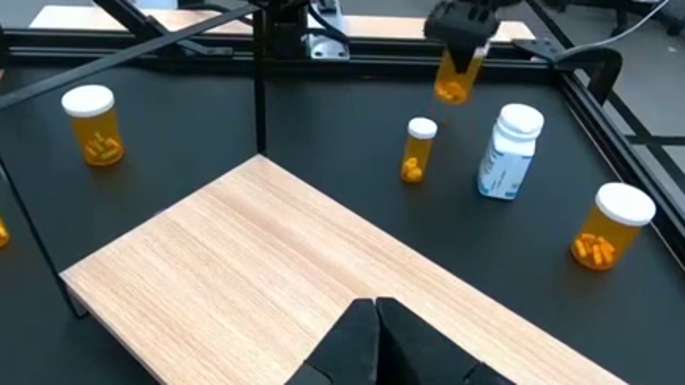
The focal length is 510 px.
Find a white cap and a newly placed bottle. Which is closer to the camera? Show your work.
White cap: at (624, 202), depth ≈ 41.6 cm
Newly placed bottle: at (507, 156), depth ≈ 47.5 cm
Depths: 41.6 < 47.5
Closer to the camera: white cap
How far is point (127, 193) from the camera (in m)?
0.488
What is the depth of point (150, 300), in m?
0.347
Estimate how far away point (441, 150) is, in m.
0.564
